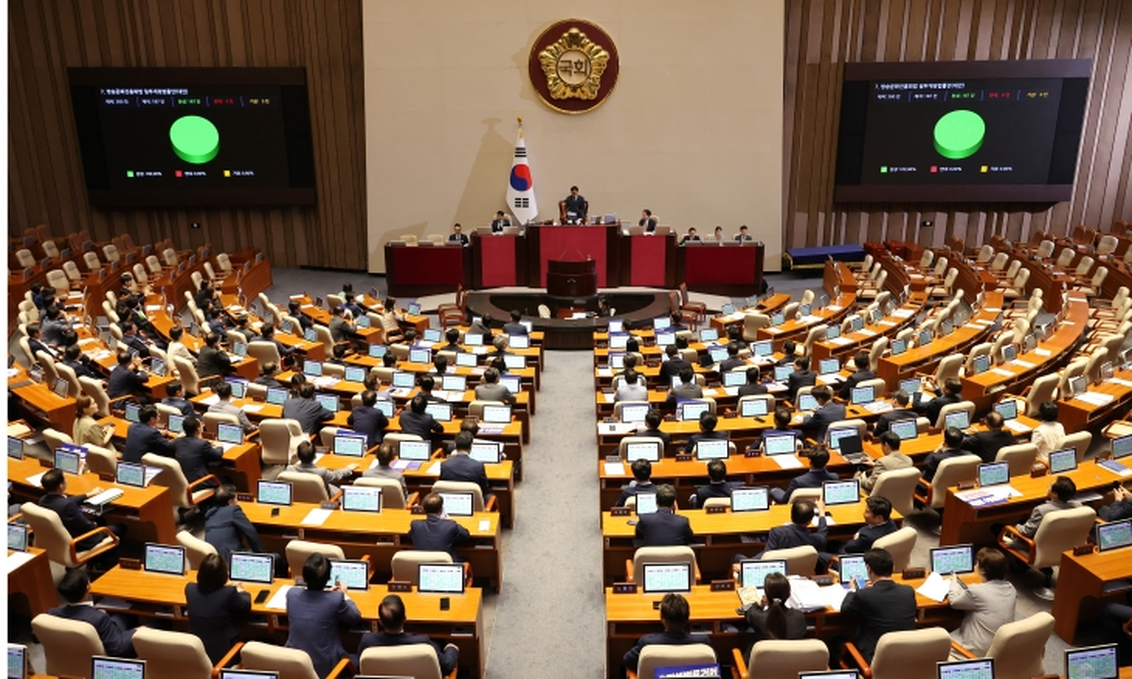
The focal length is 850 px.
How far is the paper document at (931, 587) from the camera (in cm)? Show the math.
Edges: (924, 581), (946, 595)
Actual size ~ 16.6 cm
Apparent size = sqrt((946 - 924)**2 + (595 - 581)**2) = 26 px
Distance = focal length * actual size / apparent size = 850 * 16.6 / 26 = 542.7 cm
